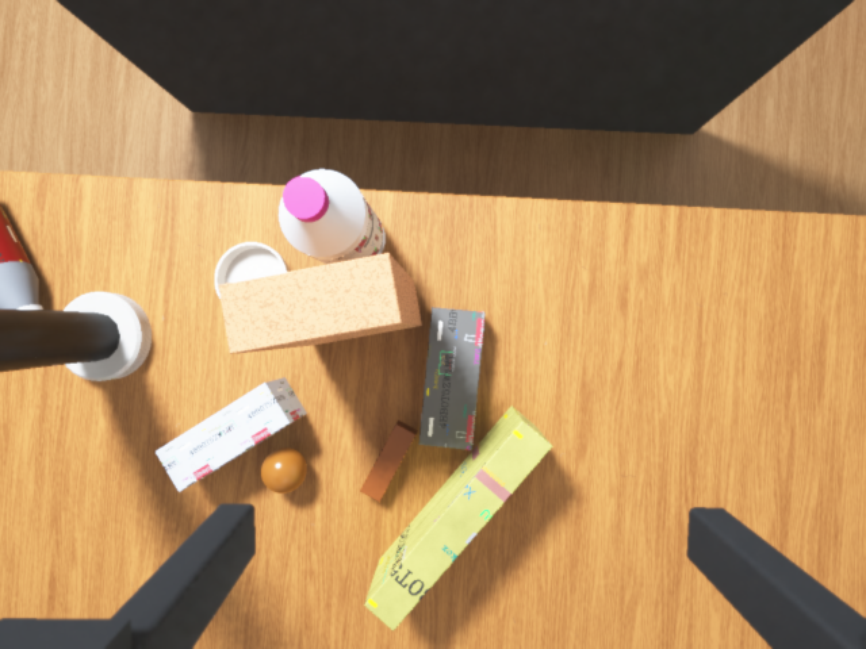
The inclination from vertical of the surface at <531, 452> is 90 deg.
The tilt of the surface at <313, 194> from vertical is 90 deg.
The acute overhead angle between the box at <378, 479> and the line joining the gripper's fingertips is 62 deg.
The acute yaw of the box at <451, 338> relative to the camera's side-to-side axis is 85 deg.
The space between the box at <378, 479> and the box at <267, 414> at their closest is 3.4 inches.
